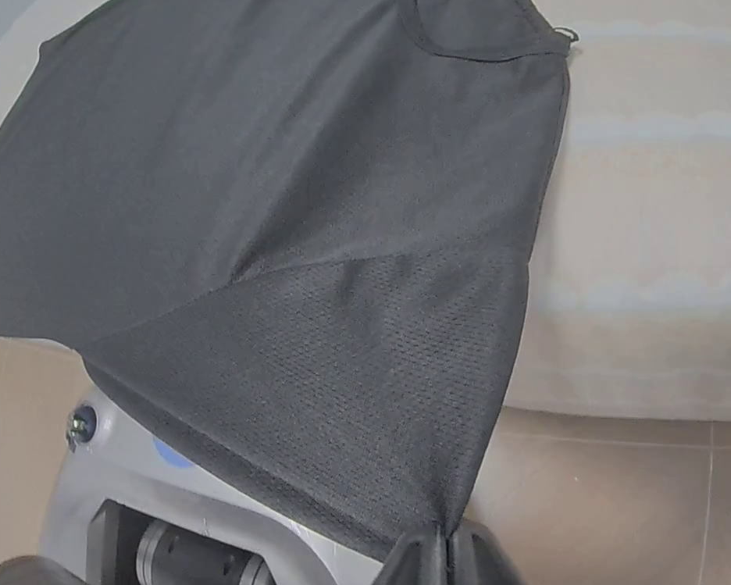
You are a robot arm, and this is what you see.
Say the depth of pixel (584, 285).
around 0.147 m

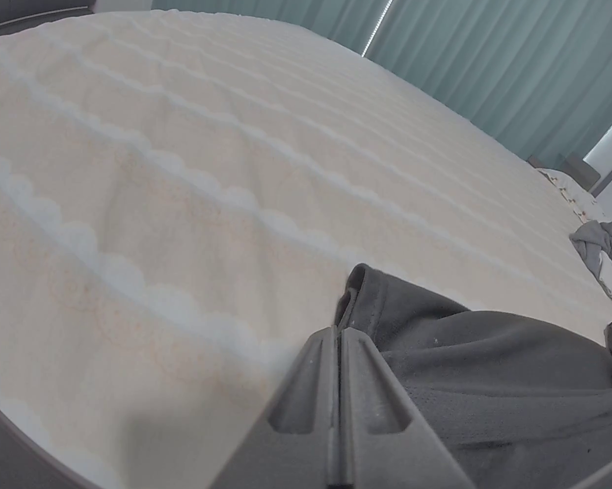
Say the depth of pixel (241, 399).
around 0.096 m

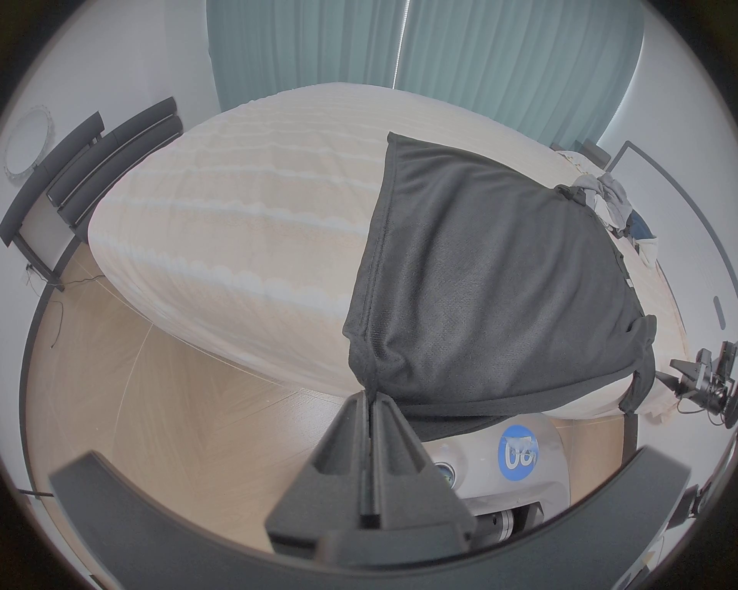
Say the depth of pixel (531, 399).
around 0.118 m

